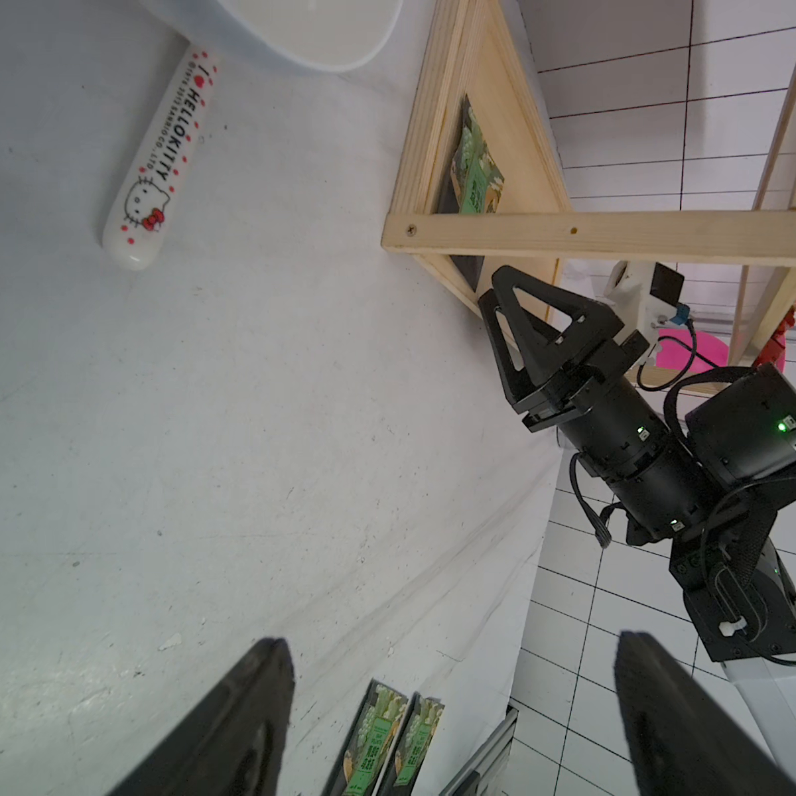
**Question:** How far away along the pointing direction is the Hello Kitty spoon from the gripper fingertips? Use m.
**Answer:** The Hello Kitty spoon is 0.111m ahead.

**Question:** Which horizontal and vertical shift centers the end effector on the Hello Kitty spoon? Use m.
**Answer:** Correction is 0.099m left and 0.084m up.

